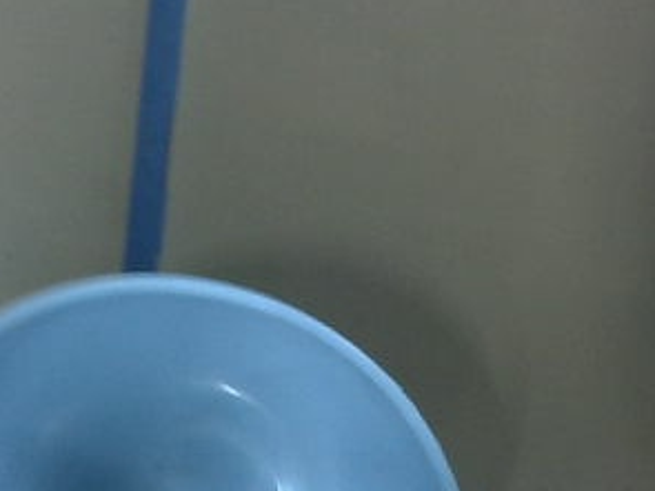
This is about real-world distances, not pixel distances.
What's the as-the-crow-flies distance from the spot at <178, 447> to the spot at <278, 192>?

7.6 centimeters

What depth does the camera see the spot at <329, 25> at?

29.4 centimeters

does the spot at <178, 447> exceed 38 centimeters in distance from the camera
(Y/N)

N

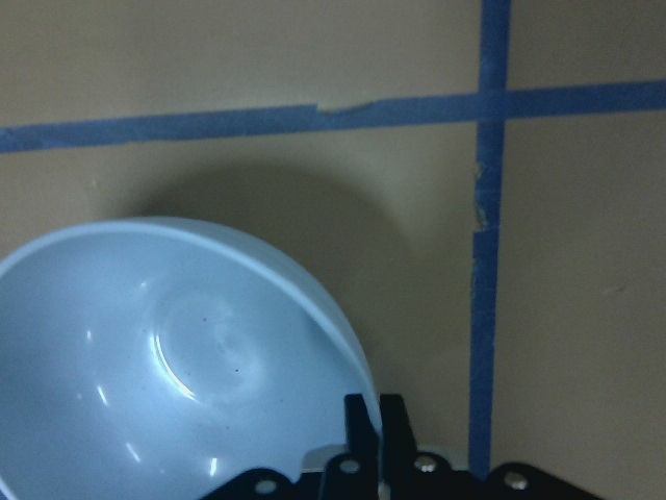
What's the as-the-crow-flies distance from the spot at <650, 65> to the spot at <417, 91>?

7.6 centimeters

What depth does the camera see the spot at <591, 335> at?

19.0 centimeters

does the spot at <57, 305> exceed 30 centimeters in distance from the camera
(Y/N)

N

